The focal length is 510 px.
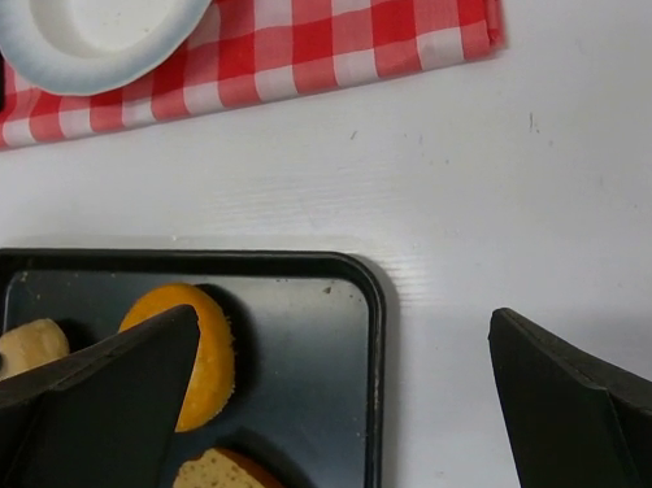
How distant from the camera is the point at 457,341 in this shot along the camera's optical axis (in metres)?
0.314

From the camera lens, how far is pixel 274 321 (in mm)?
354

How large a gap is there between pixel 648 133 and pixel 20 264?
466 millimetres

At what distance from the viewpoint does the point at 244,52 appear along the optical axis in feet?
1.207

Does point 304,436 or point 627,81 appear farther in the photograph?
point 304,436

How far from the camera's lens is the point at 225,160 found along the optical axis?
1.246 ft

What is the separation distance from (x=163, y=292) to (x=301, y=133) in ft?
0.476

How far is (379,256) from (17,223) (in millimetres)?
311

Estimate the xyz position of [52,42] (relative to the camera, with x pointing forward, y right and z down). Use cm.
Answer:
(40.3, -20.8, -15.4)

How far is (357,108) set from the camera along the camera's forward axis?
0.350 metres

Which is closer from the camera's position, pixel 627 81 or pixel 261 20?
pixel 627 81

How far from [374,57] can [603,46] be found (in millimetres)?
142

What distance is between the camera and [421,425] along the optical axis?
0.317m

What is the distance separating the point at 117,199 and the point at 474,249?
0.274 m

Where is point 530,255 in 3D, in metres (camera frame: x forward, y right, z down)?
(0.305, 0.126, 0.007)

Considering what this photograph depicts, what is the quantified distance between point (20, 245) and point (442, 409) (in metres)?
0.362

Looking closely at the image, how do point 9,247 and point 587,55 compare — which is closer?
point 587,55

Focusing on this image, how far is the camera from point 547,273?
300mm

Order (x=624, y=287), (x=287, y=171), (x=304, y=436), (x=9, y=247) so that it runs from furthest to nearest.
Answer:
(x=9, y=247), (x=287, y=171), (x=304, y=436), (x=624, y=287)

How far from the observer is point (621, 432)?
0.069 metres

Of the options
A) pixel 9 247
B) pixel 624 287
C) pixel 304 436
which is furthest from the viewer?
pixel 9 247

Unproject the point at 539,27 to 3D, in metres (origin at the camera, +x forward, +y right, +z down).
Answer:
(0.315, 0.135, -0.137)

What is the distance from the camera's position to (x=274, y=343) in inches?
13.87
